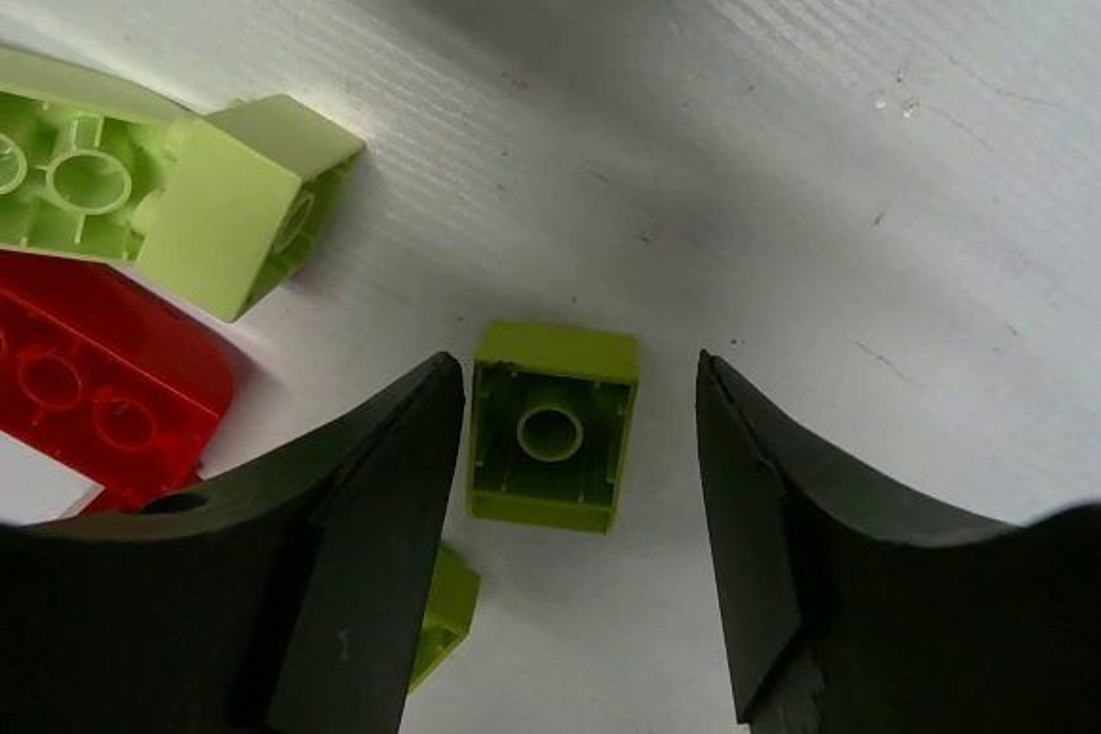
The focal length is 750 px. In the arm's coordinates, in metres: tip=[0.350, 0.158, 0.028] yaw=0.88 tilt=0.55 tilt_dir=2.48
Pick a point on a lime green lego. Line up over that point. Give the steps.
Lime green lego: at (554, 424)
Going straight down, the gripper lands at: (577, 371)
Error right in the image ~ -0.005 m
Error up in the image ~ -0.011 m
Image right, in the arm's axes = (cos(yaw), sin(yaw)) = (cos(0.88), sin(0.88)) = (0.637, 0.771)
Image up, in the arm's axes = (-sin(yaw), cos(yaw)) = (-0.771, 0.637)
Move = error right * image right + error up * image up = -0.005 * (0.637, 0.771) + (-0.011) * (-0.771, 0.637) = (0.005, -0.011) m
Goal = tip + move = (0.350, 0.158) + (0.005, -0.011) = (0.355, 0.147) m
Distance to move = sqrt(0.005**2 + (-0.011)**2) = 0.012 m
Lined up before moving (within 0.02 m)? 0.012 < 0.02, so yes
